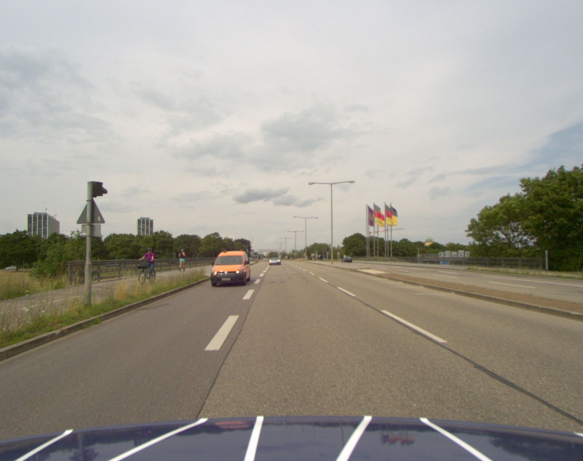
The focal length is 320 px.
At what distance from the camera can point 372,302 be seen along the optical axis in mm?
10412

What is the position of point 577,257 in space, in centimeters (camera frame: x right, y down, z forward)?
(2219, 227, 2739)

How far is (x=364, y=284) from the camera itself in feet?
53.6

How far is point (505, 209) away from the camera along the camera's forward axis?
34.8 m

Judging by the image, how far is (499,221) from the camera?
3489 cm

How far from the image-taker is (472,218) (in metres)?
37.3

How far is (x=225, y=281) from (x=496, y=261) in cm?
3346

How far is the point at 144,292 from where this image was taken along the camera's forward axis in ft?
37.0

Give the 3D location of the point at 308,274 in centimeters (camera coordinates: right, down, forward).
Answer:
(107, 338, 2402)

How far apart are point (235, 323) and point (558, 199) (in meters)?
29.1

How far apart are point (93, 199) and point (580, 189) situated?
108 ft

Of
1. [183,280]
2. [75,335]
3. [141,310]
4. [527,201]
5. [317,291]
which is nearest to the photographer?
[75,335]

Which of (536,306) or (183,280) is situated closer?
(536,306)

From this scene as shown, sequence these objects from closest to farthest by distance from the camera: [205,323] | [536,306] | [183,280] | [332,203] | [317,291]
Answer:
[205,323] → [536,306] → [317,291] → [183,280] → [332,203]

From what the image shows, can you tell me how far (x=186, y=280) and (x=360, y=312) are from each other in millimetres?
10163

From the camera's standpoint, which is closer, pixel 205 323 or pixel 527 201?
pixel 205 323

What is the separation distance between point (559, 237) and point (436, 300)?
977 inches

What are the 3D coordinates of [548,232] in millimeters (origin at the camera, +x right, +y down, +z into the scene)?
(22055, 380, 30294)

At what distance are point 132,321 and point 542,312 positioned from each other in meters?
10.1

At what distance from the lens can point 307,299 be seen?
1127 centimetres

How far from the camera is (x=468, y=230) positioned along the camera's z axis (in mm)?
38518

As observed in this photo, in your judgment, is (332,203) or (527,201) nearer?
(527,201)

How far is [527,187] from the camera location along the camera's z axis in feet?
104
